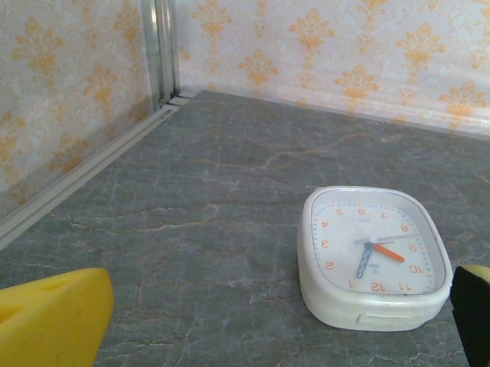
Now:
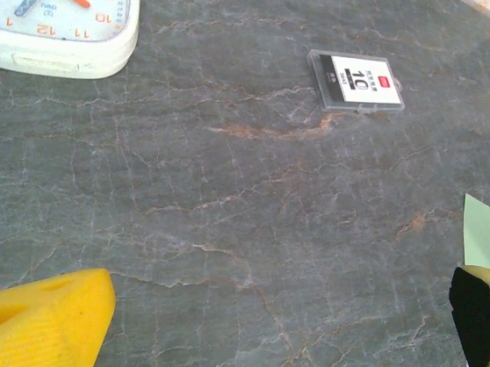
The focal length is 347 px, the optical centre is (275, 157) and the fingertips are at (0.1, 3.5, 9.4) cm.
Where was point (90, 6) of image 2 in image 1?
[403, 260]
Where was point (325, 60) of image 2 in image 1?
out of view
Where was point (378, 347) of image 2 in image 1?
out of view
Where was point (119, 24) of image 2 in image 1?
[430, 272]
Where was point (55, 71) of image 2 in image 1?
[385, 326]
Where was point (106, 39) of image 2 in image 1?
[425, 288]
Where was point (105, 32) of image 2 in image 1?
[422, 282]
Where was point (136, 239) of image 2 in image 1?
out of view
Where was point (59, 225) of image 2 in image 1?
out of view
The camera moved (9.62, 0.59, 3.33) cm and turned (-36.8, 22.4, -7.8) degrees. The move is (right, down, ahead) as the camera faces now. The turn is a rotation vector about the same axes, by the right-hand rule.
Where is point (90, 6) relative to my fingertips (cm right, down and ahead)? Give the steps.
In image 1: (403, 260)
Lens distortion: small
Corrected for the turn = (403, 260) rotated by (36.8, -22.4, 7.8) degrees = (260, 34)
Shift in x = 260 - 90 = 170 px
Pixels from centre = 260 - 275 = -15 px
Depth = (focal length · move right - pixels from centre · move ahead) / shift = (347 · 9.62 - (-15) · 3.33) / 170 = (3338.14 - (-49.95)) / 170 = 3388.09 / 170 = 19.9 cm
Right of the camera ≈ -10.8 cm
Down from the camera ≈ -8.8 cm
Offset = (right, down, depth) - fingertips = (-10.8, -8.8, 19.9) - (0.1, 3.5, 9.4) = (-10.9, -12.3, 10.5) cm
Would the fingertips close on that exact spot? no
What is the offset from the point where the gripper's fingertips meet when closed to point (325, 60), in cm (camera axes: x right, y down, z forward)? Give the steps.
In image 1: out of view, so can't triangulate
Estimated depth ≈ 30.0 cm
Right of the camera = (x - centre x) · depth / focal length = (325 - 275) · 30.0 / 347 = 4.3 cm
Down from the camera = (y - centre y) · depth / focal length = (60 - 157) · 30.0 / 347 = -8.4 cm
Offset = (right, down, depth) - fingertips = (4.3, -8.4, 30.0) - (0.1, 3.5, 9.4) = (4.2, -11.9, 20.6) cm
Would the fingertips close on that exact spot? no
